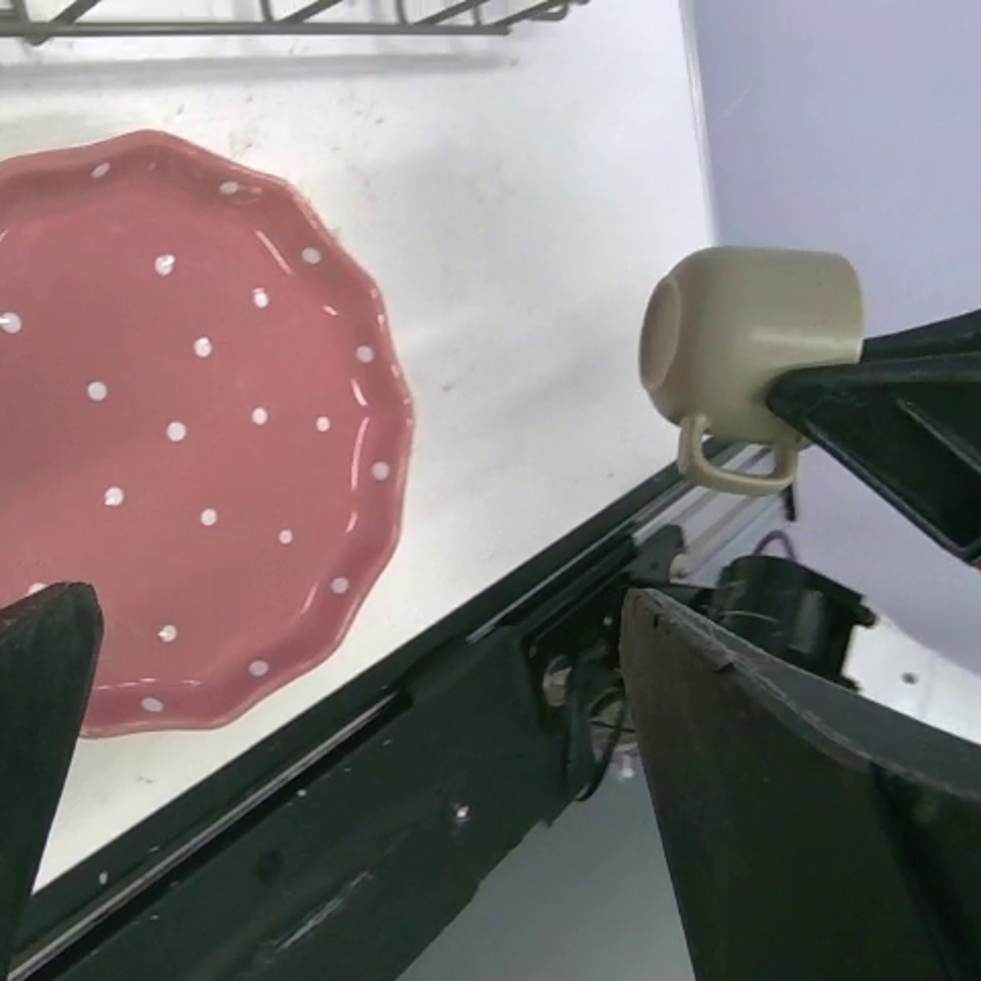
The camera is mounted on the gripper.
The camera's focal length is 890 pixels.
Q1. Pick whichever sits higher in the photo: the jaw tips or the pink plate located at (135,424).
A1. The pink plate located at (135,424) is higher in the photo.

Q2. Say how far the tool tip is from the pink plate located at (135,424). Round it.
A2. 17 cm from the fingertips.

